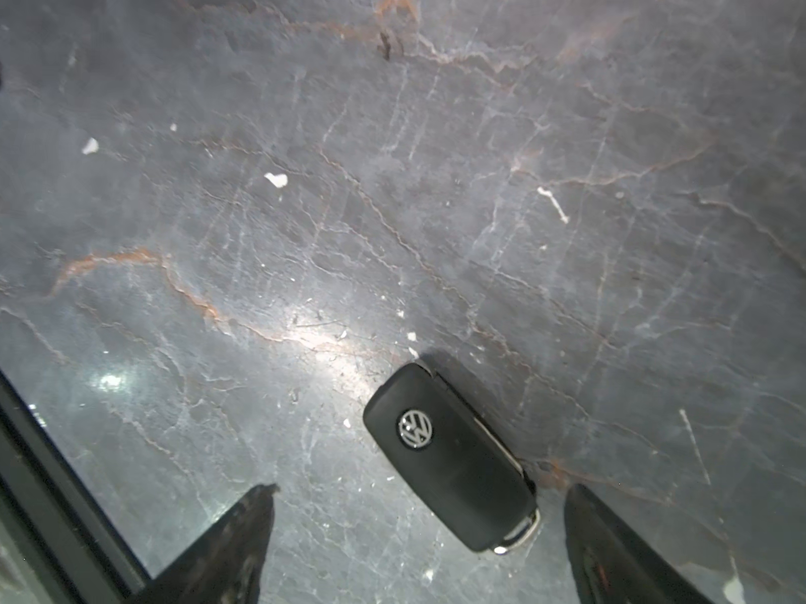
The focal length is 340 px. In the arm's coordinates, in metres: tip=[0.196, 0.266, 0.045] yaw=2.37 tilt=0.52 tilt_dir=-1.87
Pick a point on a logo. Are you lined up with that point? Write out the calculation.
Logo: pixel (414, 422)
Spot straight below the gripper: (437, 460)
Error right in the picture ≈ -0.008 m
Error up in the picture ≈ 0.011 m
Picture right, in the arm's axes = (cos(yaw), sin(yaw)) = (cos(2.37), sin(2.37)) = (-0.717, 0.697)
Picture up, in the arm's axes = (-sin(yaw), cos(yaw)) = (-0.697, -0.717)
Move = error right · picture right + error up · picture up = -0.008 · (-0.717, 0.697) + 0.011 · (-0.697, -0.717) = (-0.002, -0.013) m
New position = tip + move = (0.196, 0.266) + (-0.002, -0.013) = (0.194, 0.253) m
Distance to move = √((-0.002)² + (-0.013)²) = 0.013 m
Lined up (within 0.02 m)? 0.013 < 0.02, so yes
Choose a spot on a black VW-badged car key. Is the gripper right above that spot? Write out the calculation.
Black VW-badged car key: pixel (461, 470)
Spot straight below the gripper: (437, 460)
Error right in the picture ≈ 0.008 m
Error up in the picture ≈ -0.002 m
Picture right, in the arm's axes = (cos(yaw), sin(yaw)) = (cos(2.37), sin(2.37)) = (-0.717, 0.697)
Picture up, in the arm's axes = (-sin(yaw), cos(yaw)) = (-0.697, -0.717)
Move = error right · picture right + error up · picture up = 0.008 · (-0.717, 0.697) + (-0.002) · (-0.697, -0.717) = (-0.004, 0.007) m
New position = tip + move = (0.196, 0.266) + (-0.004, 0.007) = (0.192, 0.273) m
Distance to move = √((-0.004)² + 0.007²) = 0.008 m
Lined up (within 0.02 m)? 0.008 < 0.02, so yes
